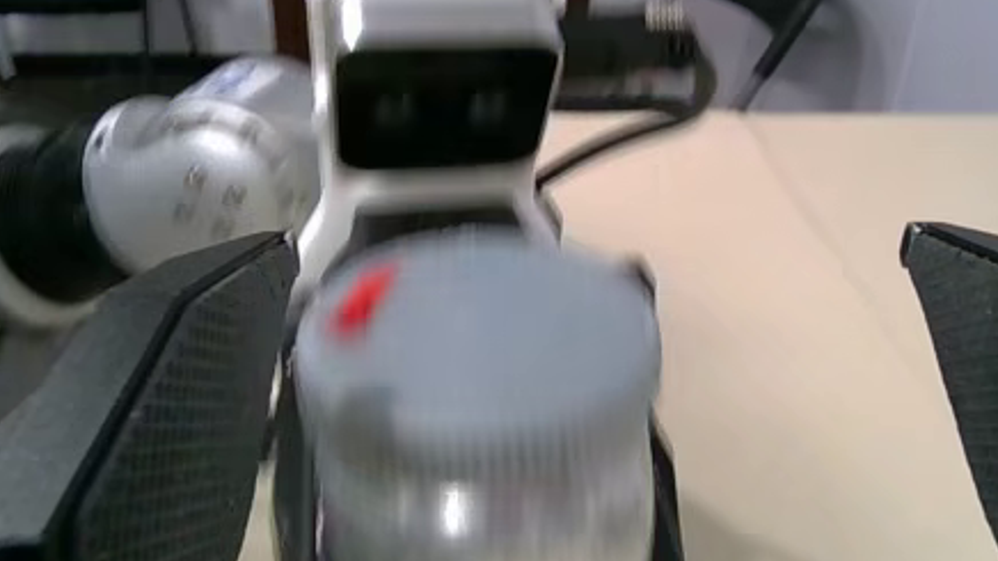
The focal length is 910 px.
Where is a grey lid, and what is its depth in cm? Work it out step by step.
Pixel: (500, 346)
Edges: (297, 365), (656, 326)
Size in the image = sqrt((656 - 297)^2 + (365 - 326)^2) = 361 px
Real size: about 4.5 cm
Distance = focal length * real size / size in the image = 910 * 4.5 / 361 = 11.3 cm
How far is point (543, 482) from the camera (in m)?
0.098
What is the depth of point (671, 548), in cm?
13.7
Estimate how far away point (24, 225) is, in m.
0.268
